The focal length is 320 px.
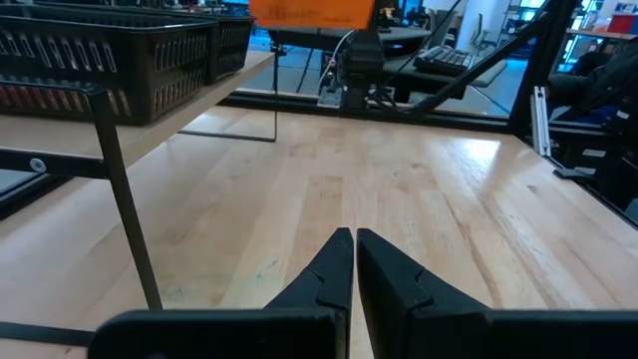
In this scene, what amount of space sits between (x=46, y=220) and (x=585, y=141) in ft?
3.127

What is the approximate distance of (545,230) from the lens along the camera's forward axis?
390mm

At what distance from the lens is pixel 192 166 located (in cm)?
47.1

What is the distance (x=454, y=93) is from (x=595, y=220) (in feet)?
1.222

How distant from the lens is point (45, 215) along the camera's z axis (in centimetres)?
34.7

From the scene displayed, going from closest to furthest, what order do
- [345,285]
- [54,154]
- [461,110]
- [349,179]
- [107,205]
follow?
[345,285], [54,154], [107,205], [349,179], [461,110]

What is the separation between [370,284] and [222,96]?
25.8 cm

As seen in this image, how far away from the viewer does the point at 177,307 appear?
10.16 inches

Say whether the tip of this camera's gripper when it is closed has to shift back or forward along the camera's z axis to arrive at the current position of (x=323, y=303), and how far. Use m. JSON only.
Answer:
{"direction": "back", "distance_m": 0.050}

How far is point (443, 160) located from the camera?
0.555m

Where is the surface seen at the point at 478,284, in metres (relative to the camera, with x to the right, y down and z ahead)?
(0.148, 0.096, 0.304)

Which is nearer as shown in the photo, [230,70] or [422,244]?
[230,70]

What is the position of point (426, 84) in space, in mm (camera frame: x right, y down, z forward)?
(301, -283, 925)

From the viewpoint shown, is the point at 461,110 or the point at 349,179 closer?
the point at 349,179

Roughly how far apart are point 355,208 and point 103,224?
0.282 m

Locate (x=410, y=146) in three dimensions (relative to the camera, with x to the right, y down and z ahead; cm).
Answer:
(16.5, -6.8, 60.0)

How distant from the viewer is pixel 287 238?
343 millimetres

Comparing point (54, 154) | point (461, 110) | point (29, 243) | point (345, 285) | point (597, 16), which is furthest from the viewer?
point (597, 16)

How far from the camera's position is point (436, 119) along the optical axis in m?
0.714

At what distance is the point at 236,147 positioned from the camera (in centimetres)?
53.9

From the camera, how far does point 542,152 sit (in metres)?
0.613

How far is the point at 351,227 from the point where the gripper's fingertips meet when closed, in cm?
26.2

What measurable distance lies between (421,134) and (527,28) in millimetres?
282

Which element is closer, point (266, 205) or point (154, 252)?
point (154, 252)

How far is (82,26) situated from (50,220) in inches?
11.07

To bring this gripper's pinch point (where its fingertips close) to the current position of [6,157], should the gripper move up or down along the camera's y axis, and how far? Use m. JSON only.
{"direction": "up", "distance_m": 0.032}

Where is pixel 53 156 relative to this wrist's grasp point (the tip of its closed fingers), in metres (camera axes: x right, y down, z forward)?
(-0.139, -0.032, 0.043)
